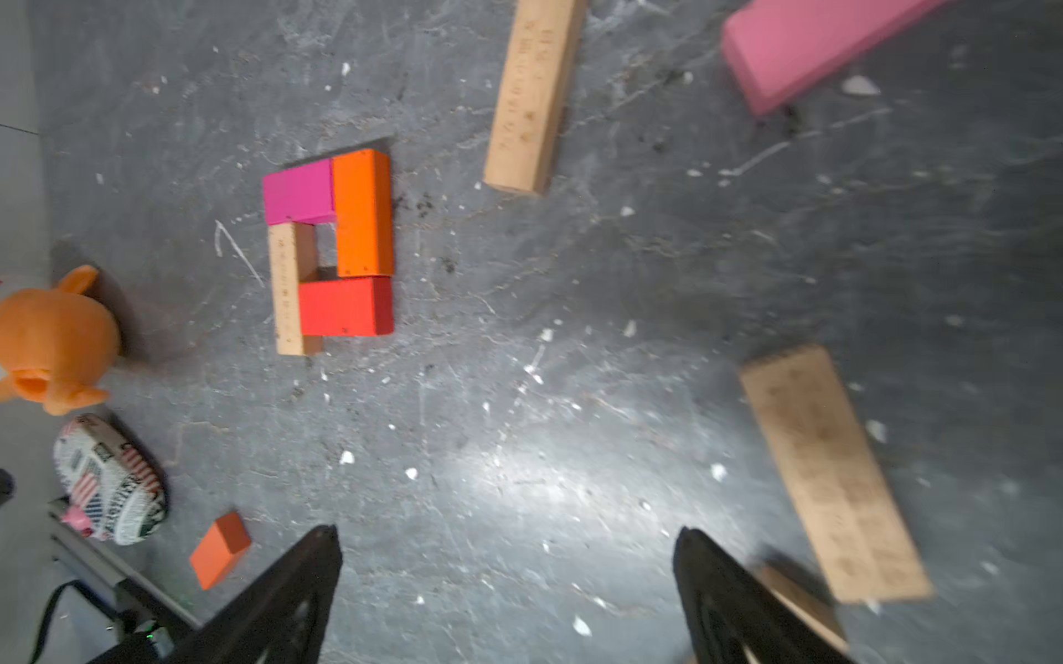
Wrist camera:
Q1. Would you mind estimating how wide the red block near [345, 307] is?
a: 0.03 metres b: 0.06 metres c: 0.01 metres
A1. a: 0.03 metres

Q2. Please work out how wide the orange block near [360, 169] is.
a: 0.02 metres b: 0.01 metres c: 0.03 metres
A2. c: 0.03 metres

Q3. Estimate how far from the lens the magenta block near [297, 190] is.
a: 0.44 metres b: 0.11 metres c: 0.22 metres
A3. c: 0.22 metres

